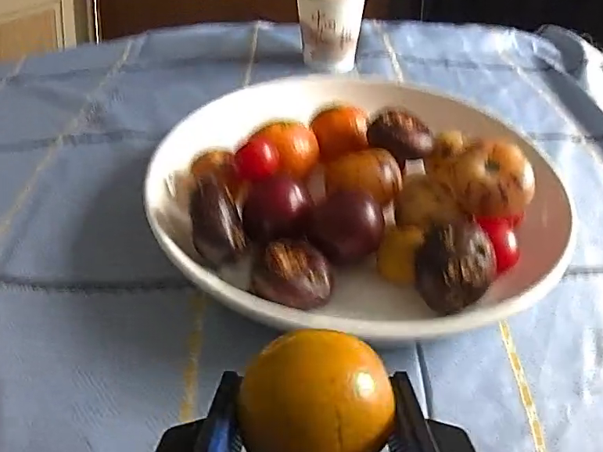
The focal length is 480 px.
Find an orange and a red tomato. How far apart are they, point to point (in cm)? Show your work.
Orange: at (314, 396), depth ≈ 9.8 cm
Red tomato: at (257, 160), depth ≈ 25.7 cm
Offset in the image plane ≈ 9.1 cm
Depth offset = 25.7 − 9.8 = 15.9 cm
Straight-line distance = √(offset in the image plane² + depth offset²) = √(9.1² + 15.9²) = 18.3 cm
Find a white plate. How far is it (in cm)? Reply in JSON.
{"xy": [370, 298], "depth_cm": 24.1}
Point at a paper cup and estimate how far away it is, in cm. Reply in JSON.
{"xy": [331, 5], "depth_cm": 41.4}
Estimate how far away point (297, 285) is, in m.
0.22
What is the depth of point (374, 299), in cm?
24.0
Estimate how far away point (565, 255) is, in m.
0.23
